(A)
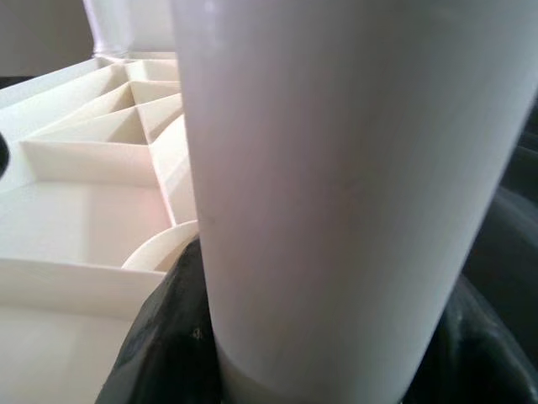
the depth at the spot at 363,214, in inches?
2.0
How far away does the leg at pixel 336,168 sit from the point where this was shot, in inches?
1.9
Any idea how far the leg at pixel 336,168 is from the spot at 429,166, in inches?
0.5
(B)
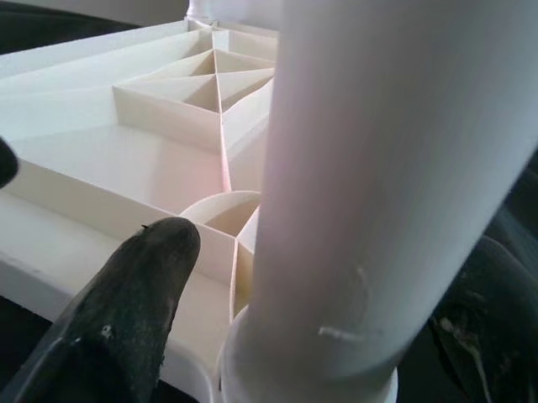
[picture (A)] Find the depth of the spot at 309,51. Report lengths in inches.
1.7
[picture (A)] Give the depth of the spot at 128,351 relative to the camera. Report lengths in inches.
2.3
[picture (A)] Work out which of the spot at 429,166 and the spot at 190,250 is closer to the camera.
spot at 429,166
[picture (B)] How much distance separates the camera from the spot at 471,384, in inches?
2.6
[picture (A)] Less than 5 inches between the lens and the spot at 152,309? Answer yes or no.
yes
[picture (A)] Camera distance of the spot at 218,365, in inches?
2.4
